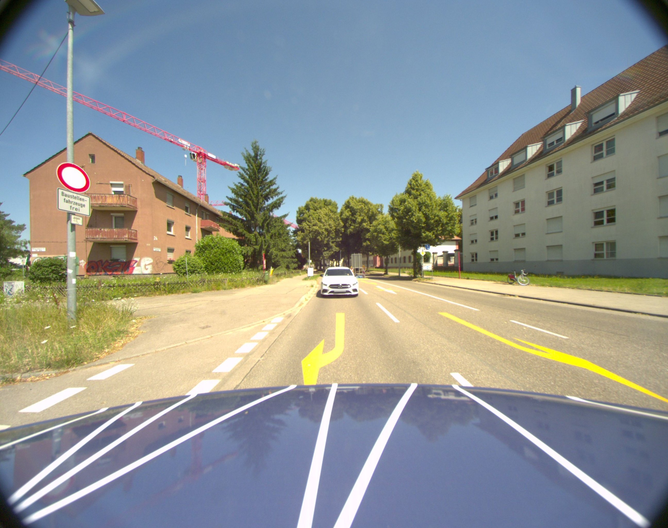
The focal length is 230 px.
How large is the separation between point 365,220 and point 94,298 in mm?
37526

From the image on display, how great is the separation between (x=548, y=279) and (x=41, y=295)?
31.1 meters

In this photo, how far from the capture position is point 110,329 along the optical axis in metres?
5.54

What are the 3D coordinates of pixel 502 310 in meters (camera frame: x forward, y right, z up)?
(8.53, 6.10, -1.60)

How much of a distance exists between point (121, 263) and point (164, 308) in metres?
16.3

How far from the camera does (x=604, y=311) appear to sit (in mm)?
8129

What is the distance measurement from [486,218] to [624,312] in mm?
26937

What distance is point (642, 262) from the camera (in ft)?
54.5

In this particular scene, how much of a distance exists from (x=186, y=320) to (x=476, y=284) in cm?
1893

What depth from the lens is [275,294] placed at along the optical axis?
12424mm

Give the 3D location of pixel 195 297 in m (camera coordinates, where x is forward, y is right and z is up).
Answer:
(12.28, -7.32, -1.59)

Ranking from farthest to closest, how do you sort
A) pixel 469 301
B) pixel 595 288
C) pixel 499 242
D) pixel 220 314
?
pixel 499 242
pixel 595 288
pixel 469 301
pixel 220 314

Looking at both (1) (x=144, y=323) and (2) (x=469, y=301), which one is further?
(2) (x=469, y=301)

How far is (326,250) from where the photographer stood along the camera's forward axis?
144 ft

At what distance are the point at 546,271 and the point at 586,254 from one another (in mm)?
3810

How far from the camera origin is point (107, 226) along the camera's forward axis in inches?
784

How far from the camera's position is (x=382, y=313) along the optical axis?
25.5ft

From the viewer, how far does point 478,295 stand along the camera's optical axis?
13.1m

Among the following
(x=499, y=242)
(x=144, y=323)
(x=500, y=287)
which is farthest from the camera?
(x=499, y=242)

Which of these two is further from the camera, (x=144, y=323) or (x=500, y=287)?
(x=500, y=287)

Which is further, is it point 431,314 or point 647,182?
point 647,182

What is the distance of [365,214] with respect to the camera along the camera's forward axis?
4491cm

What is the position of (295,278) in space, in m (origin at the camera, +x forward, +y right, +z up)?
(28.28, -4.74, -1.37)
